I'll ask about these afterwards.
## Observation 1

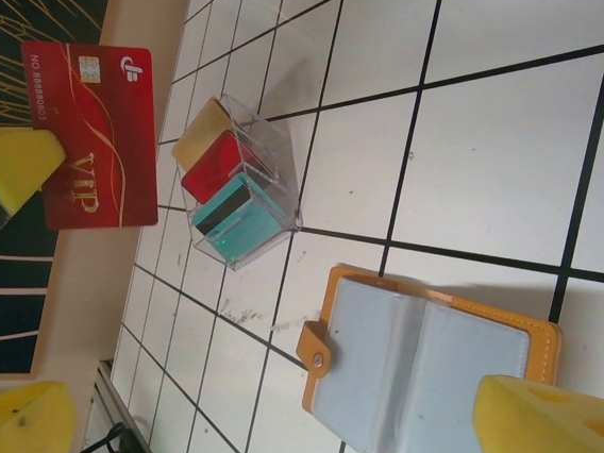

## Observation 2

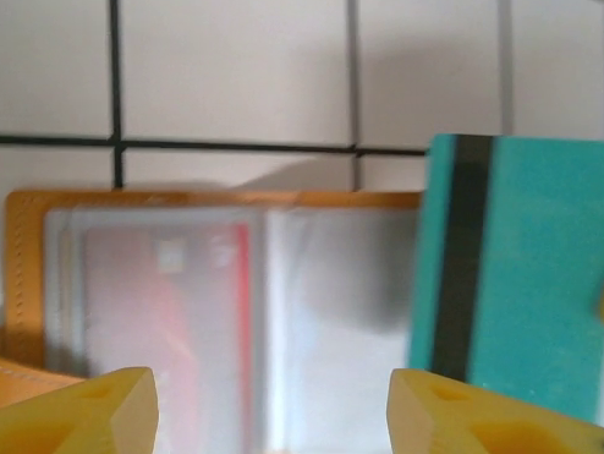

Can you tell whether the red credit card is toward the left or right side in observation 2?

left

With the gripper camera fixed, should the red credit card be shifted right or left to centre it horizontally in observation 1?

right

